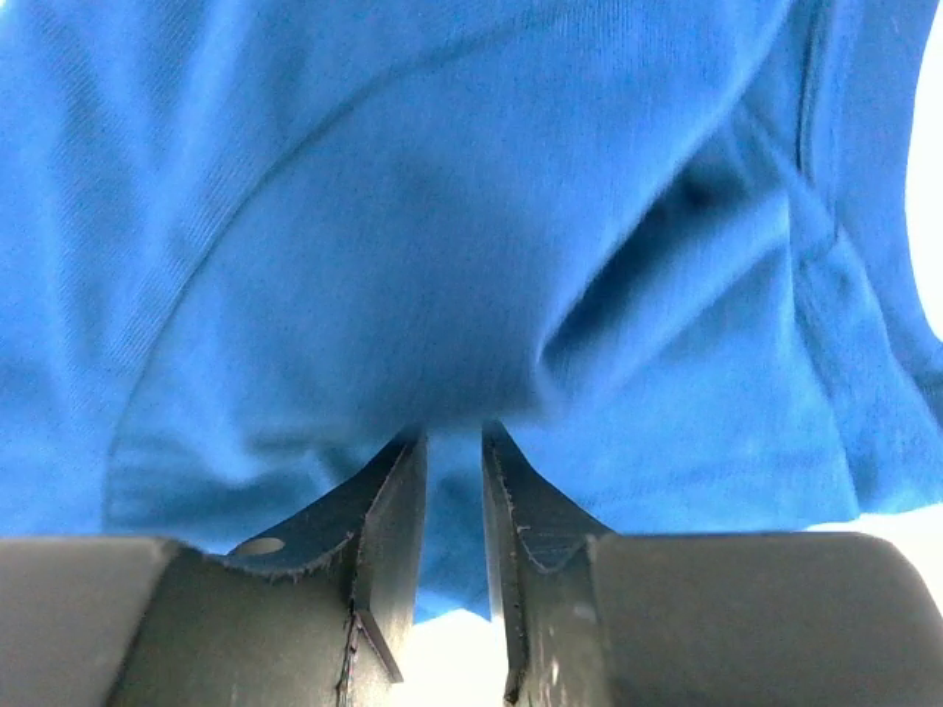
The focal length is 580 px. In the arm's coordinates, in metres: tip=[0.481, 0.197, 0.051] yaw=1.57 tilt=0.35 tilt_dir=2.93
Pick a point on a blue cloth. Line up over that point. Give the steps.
Blue cloth: pixel (302, 229)
Spot straight below the gripper: (453, 432)
Offset right in the picture ≈ -0.027 m
Offset up in the picture ≈ 0.058 m
Picture right, in the arm's axes = (cos(yaw), sin(yaw)) = (cos(1.57), sin(1.57)) = (0.001, 1.000)
Picture up, in the arm's axes = (-sin(yaw), cos(yaw)) = (-1.000, 0.001)
Move = offset right × picture right + offset up × picture up = -0.027 × (0.001, 1.000) + 0.058 × (-1.000, 0.001) = (-0.058, -0.027) m
New position = tip + move = (0.481, 0.197) + (-0.058, -0.027) = (0.423, 0.170) m
Distance to move = √((-0.058)² + (-0.027)²) = 0.064 m
Lined up before moving (within 0.02 m)? 0.064 ≥ 0.02, so no
